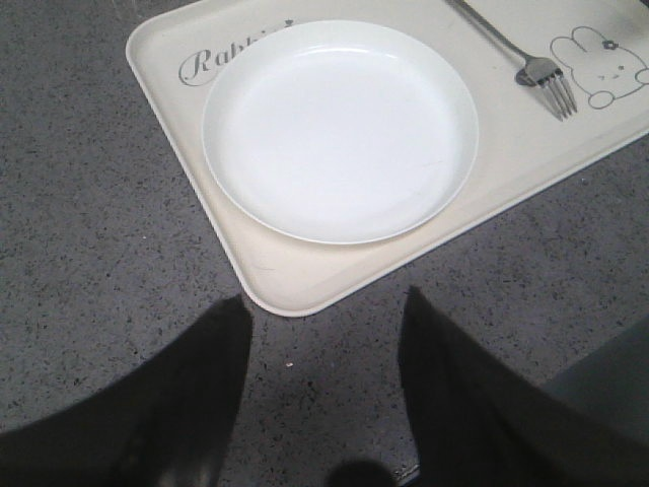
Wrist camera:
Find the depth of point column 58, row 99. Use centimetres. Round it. Roughly 37 centimetres
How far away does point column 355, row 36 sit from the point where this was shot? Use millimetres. Roughly 379 millimetres
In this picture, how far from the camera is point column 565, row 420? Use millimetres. Roughly 72 millimetres
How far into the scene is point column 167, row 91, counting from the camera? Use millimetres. Roughly 370 millimetres
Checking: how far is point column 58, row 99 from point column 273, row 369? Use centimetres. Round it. Roughly 26 centimetres
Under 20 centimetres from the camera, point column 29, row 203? No
